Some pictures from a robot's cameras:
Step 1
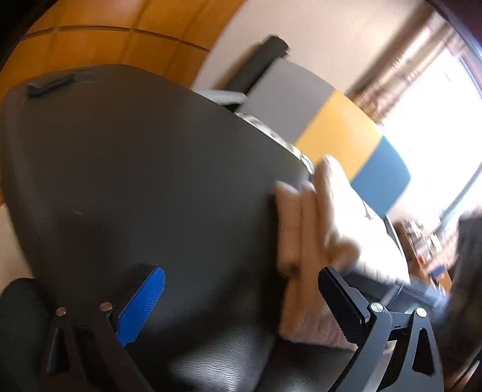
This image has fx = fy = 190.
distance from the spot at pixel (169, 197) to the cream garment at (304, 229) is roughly 15.0cm
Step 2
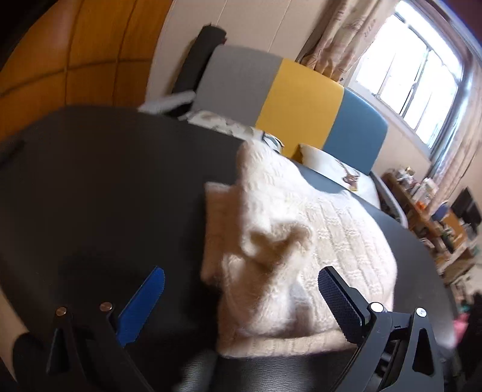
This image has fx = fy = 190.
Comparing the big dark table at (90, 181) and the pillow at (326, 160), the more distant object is the pillow.
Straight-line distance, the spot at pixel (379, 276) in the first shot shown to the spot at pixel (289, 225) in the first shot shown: 11.8cm.
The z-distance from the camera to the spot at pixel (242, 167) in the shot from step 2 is 20.3cm.
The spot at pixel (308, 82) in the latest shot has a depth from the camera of 75.0cm.
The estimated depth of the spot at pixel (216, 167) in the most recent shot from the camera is 33.3cm.
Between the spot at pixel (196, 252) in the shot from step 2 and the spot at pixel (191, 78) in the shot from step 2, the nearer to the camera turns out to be the spot at pixel (196, 252) in the shot from step 2.
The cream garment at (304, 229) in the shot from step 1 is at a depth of 19.5cm.
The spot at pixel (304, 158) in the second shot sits 83.4cm from the camera.
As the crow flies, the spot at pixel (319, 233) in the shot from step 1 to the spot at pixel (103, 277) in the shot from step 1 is 19.9cm.
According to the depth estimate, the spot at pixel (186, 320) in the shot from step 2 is 14.7cm from the camera.
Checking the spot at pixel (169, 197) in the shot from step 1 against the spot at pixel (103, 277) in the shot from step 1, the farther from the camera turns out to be the spot at pixel (169, 197) in the shot from step 1.
